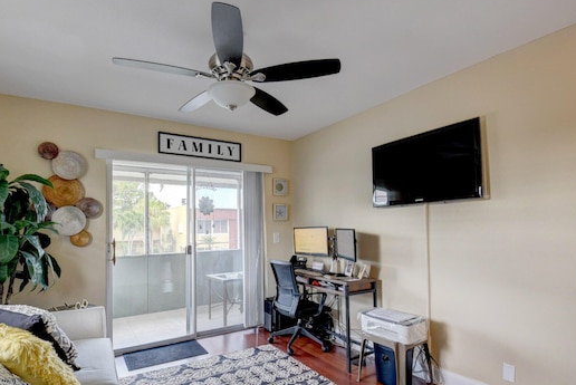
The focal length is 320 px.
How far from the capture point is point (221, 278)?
13.2 ft

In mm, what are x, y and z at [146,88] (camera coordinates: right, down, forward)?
(-1266, -924, 2822)

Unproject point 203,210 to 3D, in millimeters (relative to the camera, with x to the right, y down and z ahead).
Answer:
(-1067, 227, 3966)

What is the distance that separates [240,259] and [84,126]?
7.77ft

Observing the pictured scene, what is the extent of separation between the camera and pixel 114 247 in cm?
330

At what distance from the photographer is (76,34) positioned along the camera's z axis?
6.59ft

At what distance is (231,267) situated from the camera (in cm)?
414

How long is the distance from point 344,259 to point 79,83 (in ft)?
10.1

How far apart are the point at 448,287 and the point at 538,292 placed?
2.00 ft

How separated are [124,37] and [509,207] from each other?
291 centimetres

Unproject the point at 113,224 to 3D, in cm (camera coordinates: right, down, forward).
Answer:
(-189, 35, 334)

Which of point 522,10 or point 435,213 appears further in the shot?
point 435,213

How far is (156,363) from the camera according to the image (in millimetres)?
3016

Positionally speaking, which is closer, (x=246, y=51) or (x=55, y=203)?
(x=246, y=51)

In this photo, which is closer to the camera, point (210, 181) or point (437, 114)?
point (437, 114)

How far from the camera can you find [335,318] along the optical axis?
381 centimetres

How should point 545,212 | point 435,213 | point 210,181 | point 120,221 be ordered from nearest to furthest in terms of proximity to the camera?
point 545,212 → point 435,213 → point 120,221 → point 210,181

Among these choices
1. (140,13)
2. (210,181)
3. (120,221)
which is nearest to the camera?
(140,13)

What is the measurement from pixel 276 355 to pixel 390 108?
9.02 ft

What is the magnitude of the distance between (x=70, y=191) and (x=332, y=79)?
106 inches

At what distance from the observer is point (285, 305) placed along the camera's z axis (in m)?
3.51

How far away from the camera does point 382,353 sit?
8.95 feet

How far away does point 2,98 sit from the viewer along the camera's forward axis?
283 cm
